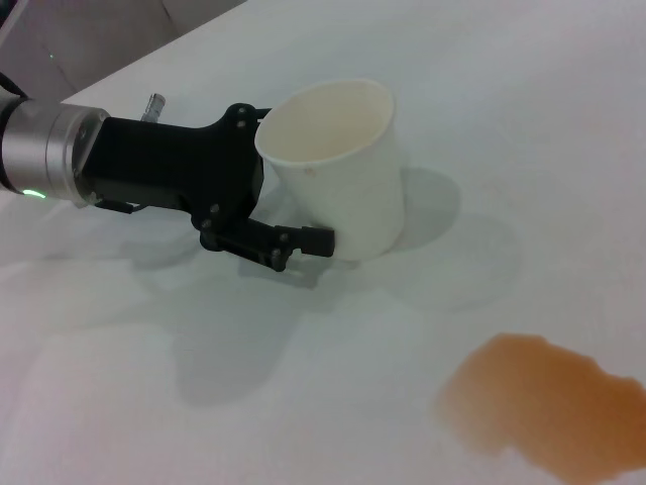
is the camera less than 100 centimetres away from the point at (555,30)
Yes

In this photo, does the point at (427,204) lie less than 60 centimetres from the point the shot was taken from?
Yes

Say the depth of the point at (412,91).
The depth is 45.6 centimetres.

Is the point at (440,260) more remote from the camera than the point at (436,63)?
No

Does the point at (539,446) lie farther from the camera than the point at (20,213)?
No

